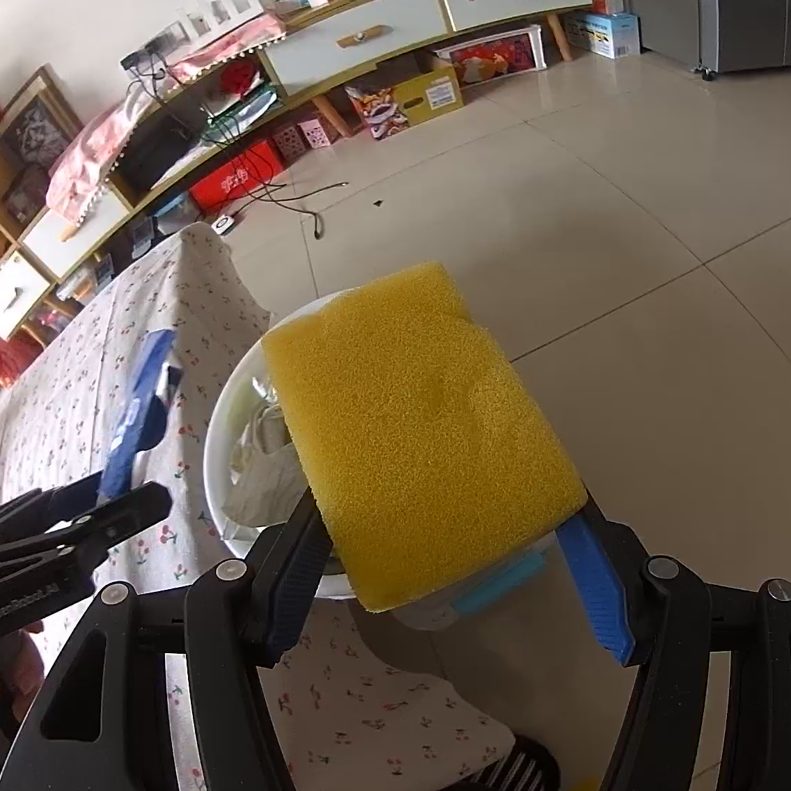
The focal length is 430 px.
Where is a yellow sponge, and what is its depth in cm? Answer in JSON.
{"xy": [435, 468], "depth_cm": 9.8}
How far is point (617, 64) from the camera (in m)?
1.016
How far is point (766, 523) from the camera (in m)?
0.381
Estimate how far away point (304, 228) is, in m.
0.890
